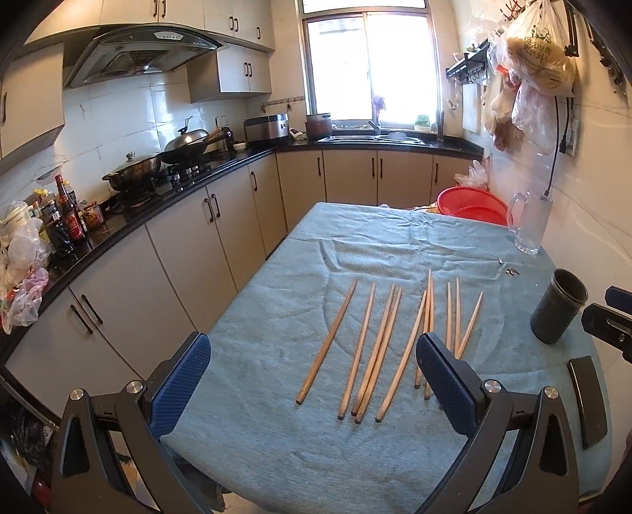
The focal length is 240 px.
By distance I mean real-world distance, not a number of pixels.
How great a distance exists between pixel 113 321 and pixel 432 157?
184.6 centimetres

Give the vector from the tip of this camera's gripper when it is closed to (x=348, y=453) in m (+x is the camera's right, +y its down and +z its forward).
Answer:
(0.036, 0.160, 0.062)

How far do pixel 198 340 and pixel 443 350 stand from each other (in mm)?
108

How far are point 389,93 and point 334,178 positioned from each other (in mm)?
991

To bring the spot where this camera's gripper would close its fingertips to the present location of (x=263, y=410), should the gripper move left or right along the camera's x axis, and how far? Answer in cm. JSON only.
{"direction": "left", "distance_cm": 5.8}

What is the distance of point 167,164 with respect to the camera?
1.206 meters

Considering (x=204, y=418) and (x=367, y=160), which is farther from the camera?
(x=367, y=160)

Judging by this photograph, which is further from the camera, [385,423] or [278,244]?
[278,244]

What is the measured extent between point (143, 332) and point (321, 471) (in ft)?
3.025

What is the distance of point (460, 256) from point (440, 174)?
1156mm

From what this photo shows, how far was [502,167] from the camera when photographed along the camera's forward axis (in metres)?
0.885

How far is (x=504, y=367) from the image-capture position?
23.9 cm

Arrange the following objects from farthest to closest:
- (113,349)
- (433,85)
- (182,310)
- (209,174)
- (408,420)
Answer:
(433,85) > (209,174) > (182,310) > (113,349) > (408,420)

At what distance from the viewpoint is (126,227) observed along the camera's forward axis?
0.672m

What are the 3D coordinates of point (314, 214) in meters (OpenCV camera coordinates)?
(0.002, -0.139, 0.671)

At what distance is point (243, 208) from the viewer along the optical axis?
1.377 metres

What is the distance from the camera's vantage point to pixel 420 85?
1.482m

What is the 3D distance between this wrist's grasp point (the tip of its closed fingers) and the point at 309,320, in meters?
0.234

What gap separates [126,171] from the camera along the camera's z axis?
781mm

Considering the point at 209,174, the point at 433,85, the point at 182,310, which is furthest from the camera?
the point at 433,85

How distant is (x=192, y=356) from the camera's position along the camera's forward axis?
9.0 centimetres

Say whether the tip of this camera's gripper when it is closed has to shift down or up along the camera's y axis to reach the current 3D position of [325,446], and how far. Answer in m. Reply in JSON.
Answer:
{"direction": "down", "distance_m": 0.157}

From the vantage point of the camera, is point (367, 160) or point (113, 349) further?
point (367, 160)

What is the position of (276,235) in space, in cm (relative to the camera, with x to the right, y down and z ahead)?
(-28.8, -21.8, 185.2)

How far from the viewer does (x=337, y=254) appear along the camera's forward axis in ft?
1.630

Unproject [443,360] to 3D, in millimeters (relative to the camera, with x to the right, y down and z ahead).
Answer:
(53, 39, 83)

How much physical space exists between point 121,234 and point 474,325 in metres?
1.009
